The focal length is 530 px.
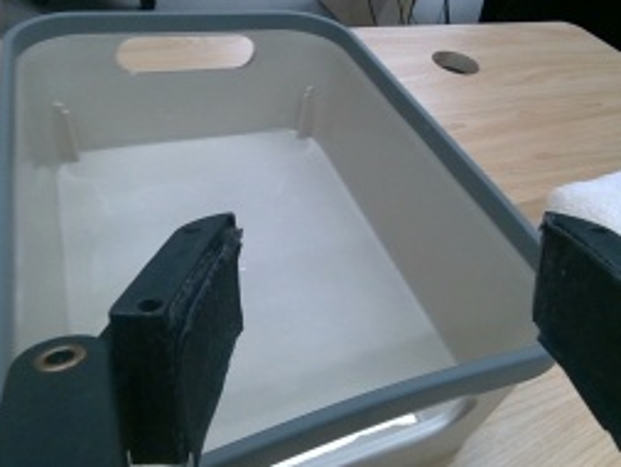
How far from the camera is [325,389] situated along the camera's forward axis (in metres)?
0.25

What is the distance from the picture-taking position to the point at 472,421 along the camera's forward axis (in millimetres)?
203

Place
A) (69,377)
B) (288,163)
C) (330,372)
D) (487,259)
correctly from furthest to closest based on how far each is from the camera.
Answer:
1. (288,163)
2. (330,372)
3. (487,259)
4. (69,377)

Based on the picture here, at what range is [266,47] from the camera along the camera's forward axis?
1.136 feet

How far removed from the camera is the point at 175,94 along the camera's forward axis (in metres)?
0.35

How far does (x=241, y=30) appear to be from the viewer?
335mm

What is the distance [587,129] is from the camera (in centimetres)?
46.9

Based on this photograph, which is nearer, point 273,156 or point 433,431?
point 433,431

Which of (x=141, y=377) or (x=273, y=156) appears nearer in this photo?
(x=141, y=377)

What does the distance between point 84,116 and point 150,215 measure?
0.08 meters

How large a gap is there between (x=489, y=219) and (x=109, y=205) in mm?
215

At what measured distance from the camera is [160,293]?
0.07 m

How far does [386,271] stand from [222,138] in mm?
154

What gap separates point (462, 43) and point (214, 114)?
33.3cm

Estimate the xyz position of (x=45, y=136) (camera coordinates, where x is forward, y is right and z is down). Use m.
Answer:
(0.307, -0.150, -0.055)

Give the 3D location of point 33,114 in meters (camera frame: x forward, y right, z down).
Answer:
(0.284, -0.145, -0.063)

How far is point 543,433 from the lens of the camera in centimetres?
24.9

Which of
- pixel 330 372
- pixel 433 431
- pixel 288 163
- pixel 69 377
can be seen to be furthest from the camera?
pixel 288 163

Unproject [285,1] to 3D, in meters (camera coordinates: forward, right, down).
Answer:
(2.013, -0.092, -0.884)

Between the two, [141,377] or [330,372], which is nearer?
[141,377]

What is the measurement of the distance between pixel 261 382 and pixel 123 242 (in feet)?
0.38

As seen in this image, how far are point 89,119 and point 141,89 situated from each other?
0.118ft

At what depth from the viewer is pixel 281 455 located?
0.473ft
